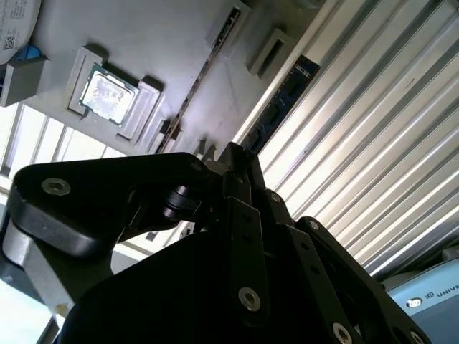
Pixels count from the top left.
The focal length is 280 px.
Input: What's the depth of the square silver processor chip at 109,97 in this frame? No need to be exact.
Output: The square silver processor chip at 109,97 sits about 9 in away.
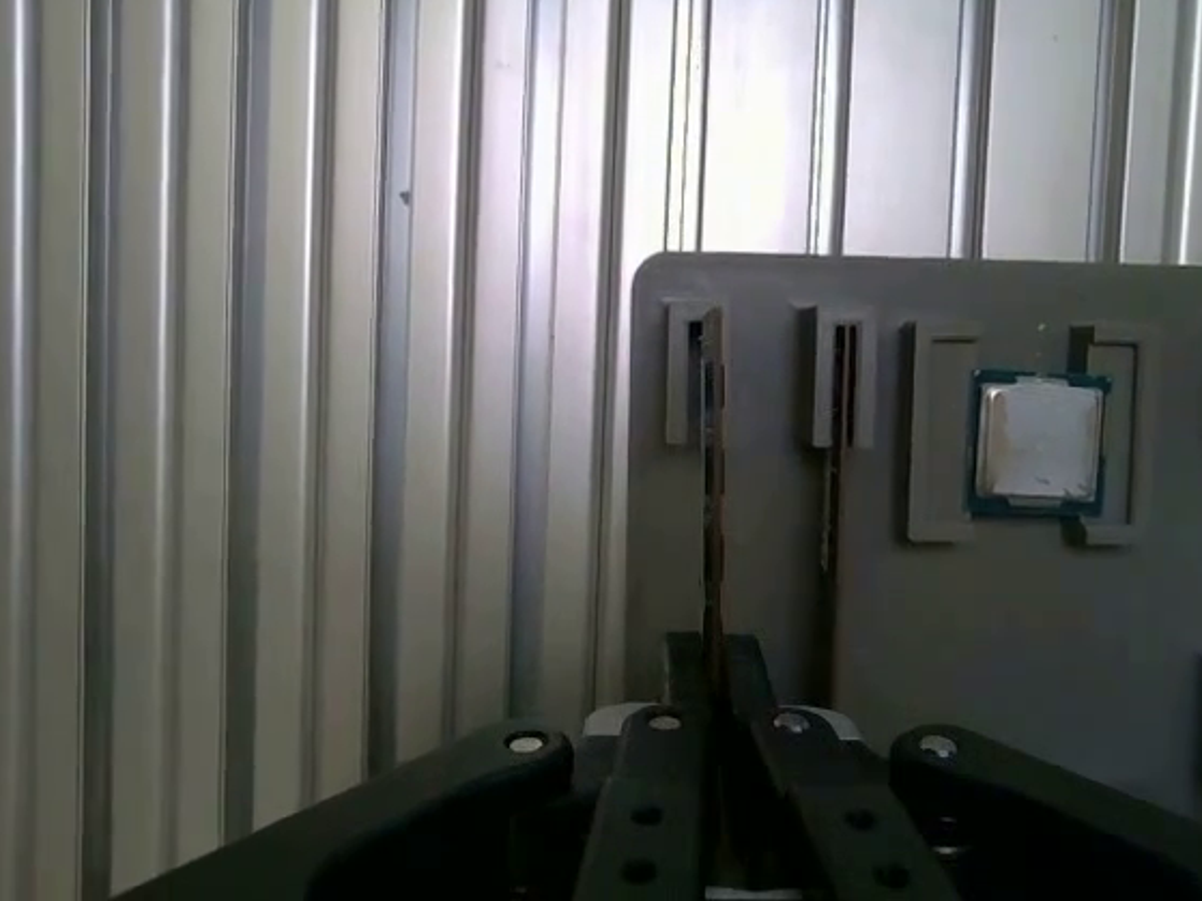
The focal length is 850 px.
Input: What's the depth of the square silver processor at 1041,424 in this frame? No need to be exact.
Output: The square silver processor at 1041,424 sits about 8 in away.
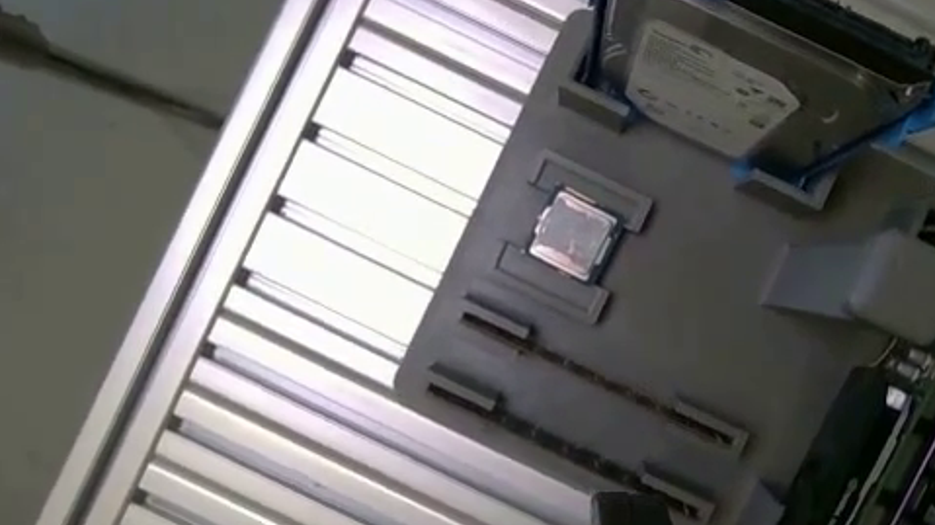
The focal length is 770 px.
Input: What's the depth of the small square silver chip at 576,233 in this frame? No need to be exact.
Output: The small square silver chip at 576,233 sits about 14 in away.
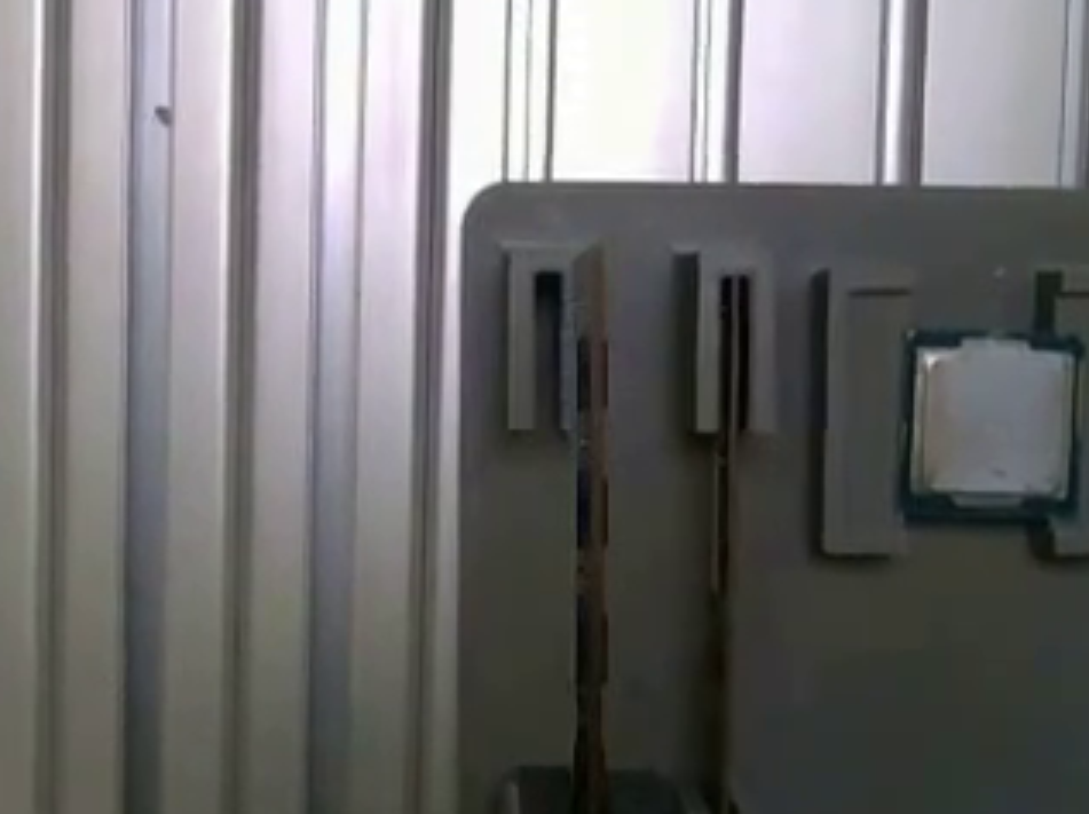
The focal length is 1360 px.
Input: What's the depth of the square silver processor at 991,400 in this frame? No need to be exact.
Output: The square silver processor at 991,400 sits about 10 in away.
